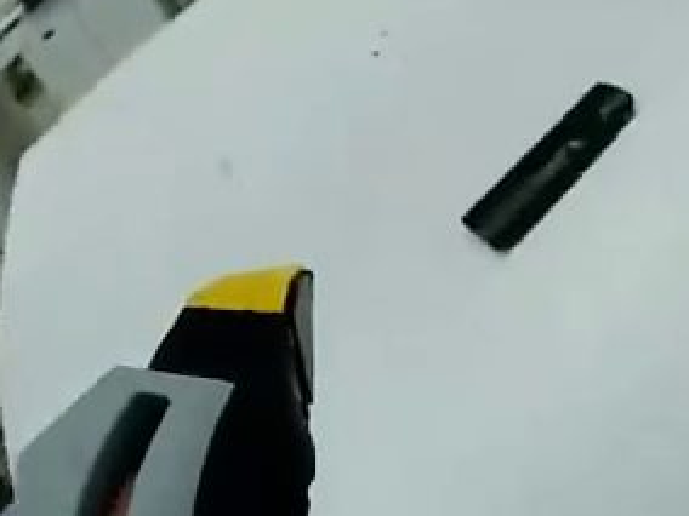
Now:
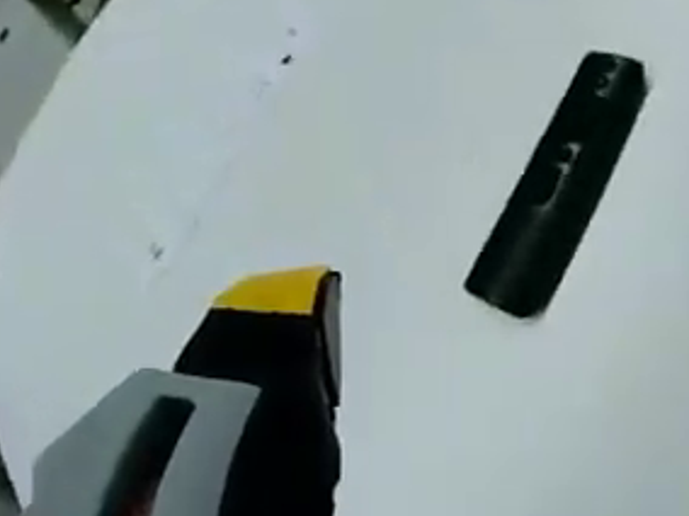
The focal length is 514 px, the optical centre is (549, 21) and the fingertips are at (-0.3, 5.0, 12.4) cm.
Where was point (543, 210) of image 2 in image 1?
[536, 179]
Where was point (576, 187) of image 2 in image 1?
[561, 169]
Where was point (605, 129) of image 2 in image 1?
[592, 137]
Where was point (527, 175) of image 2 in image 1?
[530, 155]
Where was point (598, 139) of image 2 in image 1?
[586, 140]
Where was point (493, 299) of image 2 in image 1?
[482, 232]
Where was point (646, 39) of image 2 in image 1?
[650, 77]
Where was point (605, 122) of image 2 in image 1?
[594, 132]
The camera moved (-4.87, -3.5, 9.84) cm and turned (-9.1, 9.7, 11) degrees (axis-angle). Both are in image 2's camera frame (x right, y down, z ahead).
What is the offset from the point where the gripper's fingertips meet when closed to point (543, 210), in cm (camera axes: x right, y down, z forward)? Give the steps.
Same point in image 1: (536, 179)
Lens distortion: small
With the camera's turn undone = (536, 179) rotated by (9.1, -9.7, -11) degrees = (472, 103)
Disparity in y = 103 - 210 = -107 px
Pixels from centre = 103 - 21 = 82 px
Depth = (focal length × move down - pixels from centre × move ahead) / disparity = (514 × (-3.5) - 82 × 9.84) / (-107) = (-1799 - 806.88) / (-107) = -2605.88 / (-107) = 24.4 cm
Right of the camera ≈ -0.3 cm
Down from the camera ≈ 9.4 cm
Offset = (right, down, depth) - fingertips = (-0.3, 9.4, 24.4) - (-0.3, 5.0, 12.4) = (0.0, 4.4, 12.0) cm
Would the fingertips close on that exact spot? no
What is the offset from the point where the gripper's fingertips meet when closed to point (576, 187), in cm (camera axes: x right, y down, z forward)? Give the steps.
Same point in image 1: (561, 169)
Lens distortion: small
With the camera's turn undone = (561, 169) rotated by (9.1, -9.7, -11) degrees = (495, 88)
Disparity in y = 88 - 187 = -99 px
Pixels from centre = 88 - 21 = 67 px
Depth = (focal length × move down - pixels from centre × move ahead) / disparity = (514 × (-3.5) - 67 × 9.84) / (-99) = (-1799 - 659.28) / (-99) = -2458.28 / (-99) = 24.8 cm
Right of the camera ≈ 1.3 cm
Down from the camera ≈ 8.3 cm
Offset = (right, down, depth) - fingertips = (1.3, 8.3, 24.8) - (-0.3, 5.0, 12.4) = (1.6, 3.3, 12.4) cm
Would the fingertips close on that exact spot? no
